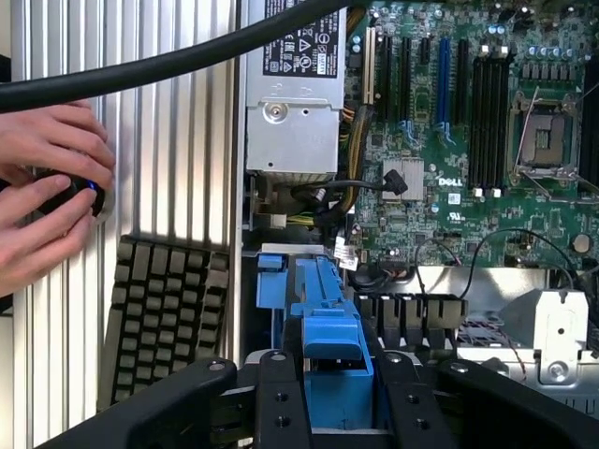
<question>Looking at this photo, is the point at <25, 28> farther from the camera than the point at <568, 428>? Return a boolean.</question>
<answer>True</answer>
<question>i need the depth for the point at <46, 344>
[cm] Just the number.</question>
<answer>42</answer>
<question>The point at <439, 231> or the point at <86, 203>: which one is farther away from the camera?</question>
<answer>point at <439, 231></answer>
<question>The point at <339, 257> is how far from the camera (cm)? Just the number.</question>
<answer>35</answer>
<question>Roughly how far is the point at <307, 98> from the point at <339, 257> in the actual scene (cm)? Just the number.</question>
<answer>15</answer>
<question>From this vantage point, how far off is the point at <307, 98> (cm)? Just the number.</question>
<answer>25</answer>
<question>I need the actual distance from the point at <86, 203> to the point at <46, 344>, not the on-screen one. [cm] Just the number.</question>
<answer>20</answer>
